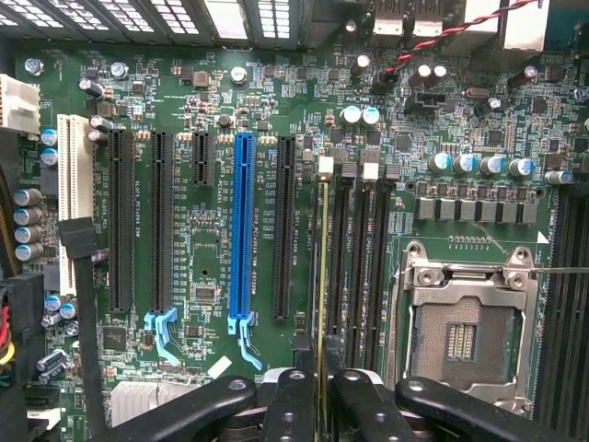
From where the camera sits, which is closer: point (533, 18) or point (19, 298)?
point (533, 18)

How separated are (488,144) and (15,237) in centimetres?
24.3

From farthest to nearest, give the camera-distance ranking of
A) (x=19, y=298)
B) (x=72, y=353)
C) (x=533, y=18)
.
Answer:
(x=72, y=353)
(x=19, y=298)
(x=533, y=18)

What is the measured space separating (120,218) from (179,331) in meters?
0.066

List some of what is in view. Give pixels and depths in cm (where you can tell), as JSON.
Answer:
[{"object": "processor socket", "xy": [466, 332], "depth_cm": 18.9}, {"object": "motherboard", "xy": [212, 111], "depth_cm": 18.0}, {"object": "ram", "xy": [321, 277]}]

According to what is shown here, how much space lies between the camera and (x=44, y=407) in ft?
0.626

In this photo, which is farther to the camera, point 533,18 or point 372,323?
point 372,323

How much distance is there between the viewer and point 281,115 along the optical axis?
180 mm

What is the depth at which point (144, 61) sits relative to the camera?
0.177m

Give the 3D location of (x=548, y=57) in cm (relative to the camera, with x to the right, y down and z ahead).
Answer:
(12.7, -8.4, 17.8)

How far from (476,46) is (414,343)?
0.485ft

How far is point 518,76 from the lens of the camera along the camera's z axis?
172 millimetres

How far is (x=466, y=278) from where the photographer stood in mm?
184

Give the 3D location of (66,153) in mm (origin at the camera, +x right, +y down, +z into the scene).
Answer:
(-106, -34, 168)

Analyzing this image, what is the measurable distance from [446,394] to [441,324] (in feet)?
0.337

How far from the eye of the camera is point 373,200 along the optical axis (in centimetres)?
18.2

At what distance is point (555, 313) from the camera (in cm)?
18.7

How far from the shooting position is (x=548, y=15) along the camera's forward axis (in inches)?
6.43
